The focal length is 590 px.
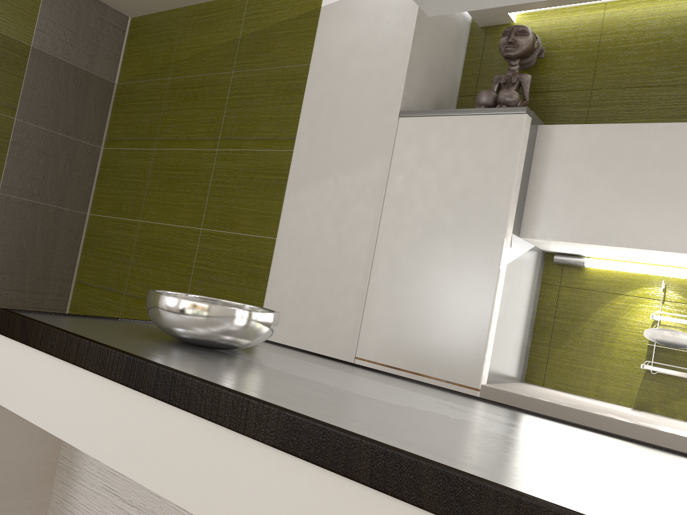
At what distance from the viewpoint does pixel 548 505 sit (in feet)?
2.00

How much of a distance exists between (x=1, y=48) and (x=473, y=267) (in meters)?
2.73

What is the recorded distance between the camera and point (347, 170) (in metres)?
2.54

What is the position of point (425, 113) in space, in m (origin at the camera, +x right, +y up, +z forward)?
(0.32, 0.57, 2.37)

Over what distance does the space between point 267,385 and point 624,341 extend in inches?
67.5

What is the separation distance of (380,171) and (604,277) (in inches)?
38.4

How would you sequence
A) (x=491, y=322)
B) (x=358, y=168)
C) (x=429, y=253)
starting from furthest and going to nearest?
(x=358, y=168), (x=429, y=253), (x=491, y=322)

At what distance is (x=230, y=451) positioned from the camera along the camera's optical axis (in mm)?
877

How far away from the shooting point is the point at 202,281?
2.96 meters

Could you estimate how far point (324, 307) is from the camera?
2.50 m

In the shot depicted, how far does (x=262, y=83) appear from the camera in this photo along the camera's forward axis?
2.93 meters

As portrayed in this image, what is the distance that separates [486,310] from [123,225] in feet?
7.34

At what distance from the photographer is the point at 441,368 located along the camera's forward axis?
2.16m

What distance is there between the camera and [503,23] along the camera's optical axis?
2.74m

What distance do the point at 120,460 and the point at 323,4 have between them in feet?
7.72

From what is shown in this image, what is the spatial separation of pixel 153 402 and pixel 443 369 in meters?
1.36

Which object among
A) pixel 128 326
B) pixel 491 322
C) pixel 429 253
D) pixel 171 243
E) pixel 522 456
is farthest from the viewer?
pixel 171 243

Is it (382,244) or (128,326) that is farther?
(382,244)

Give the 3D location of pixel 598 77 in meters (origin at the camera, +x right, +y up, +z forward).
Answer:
(1.05, 0.75, 2.46)

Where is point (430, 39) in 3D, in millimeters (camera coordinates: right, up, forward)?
(376, 941, 2572)

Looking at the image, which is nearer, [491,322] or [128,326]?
[128,326]

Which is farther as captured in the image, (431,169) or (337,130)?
(337,130)

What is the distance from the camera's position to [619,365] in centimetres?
225
